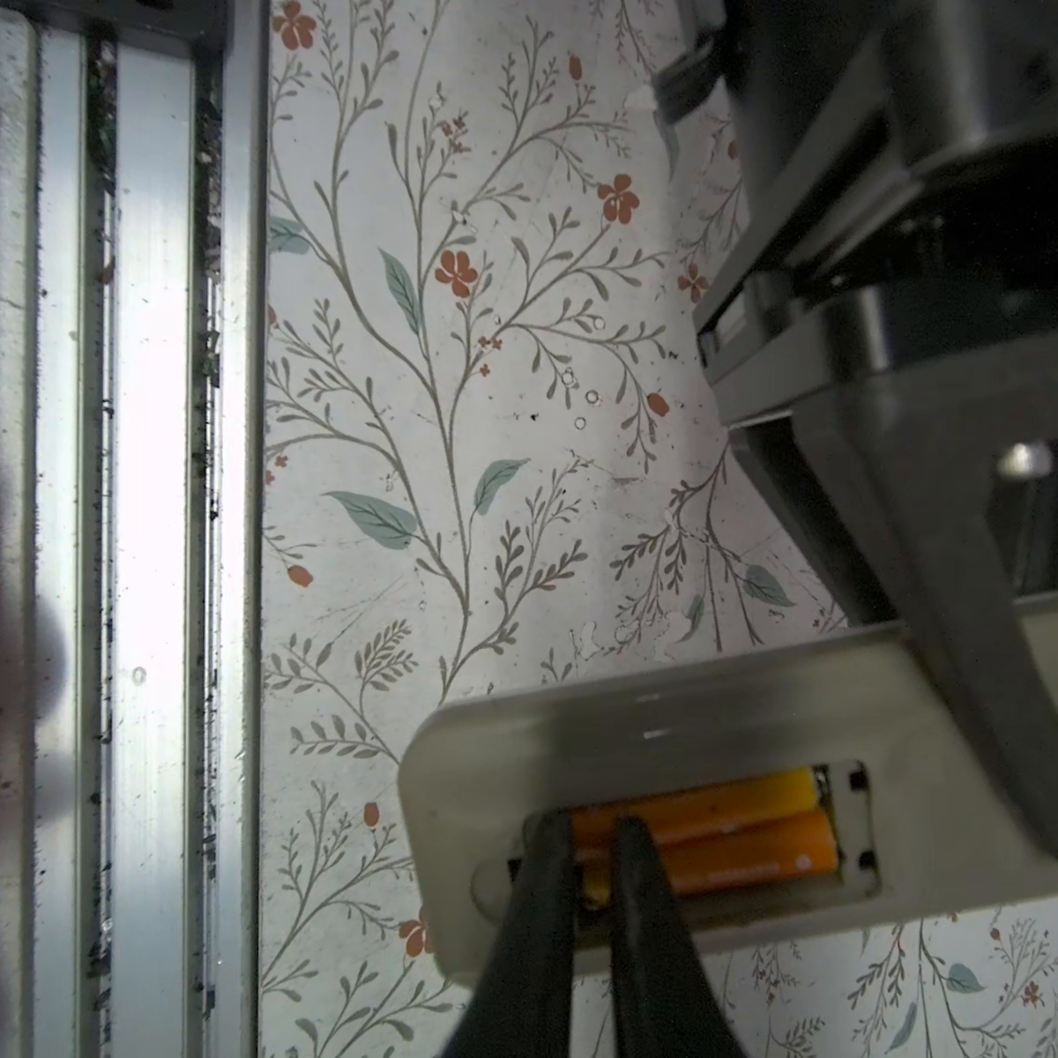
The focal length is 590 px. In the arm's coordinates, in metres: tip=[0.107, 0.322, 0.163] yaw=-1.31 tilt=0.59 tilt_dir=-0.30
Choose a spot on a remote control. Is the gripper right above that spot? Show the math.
Remote control: at (669, 733)
Where the gripper would land: (585, 849)
Error right in the image ≈ 0.012 m
Error up in the image ≈ 0.018 m
Image right, in the arm's axes = (cos(yaw), sin(yaw)) = (cos(-1.31), sin(-1.31)) = (0.258, -0.966)
Image up, in the arm's axes = (-sin(yaw), cos(yaw)) = (0.966, 0.258)
Move = error right × image right + error up × image up = 0.012 × (0.258, -0.966) + 0.018 × (0.966, 0.258) = (0.020, -0.007) m
Goal = tip + move = (0.107, 0.322) + (0.020, -0.007) = (0.127, 0.315) m
Distance to move = √(0.020² + (-0.007)²) = 0.021 m
Lined up (within 0.02 m)? 0.021 ≥ 0.02, so no
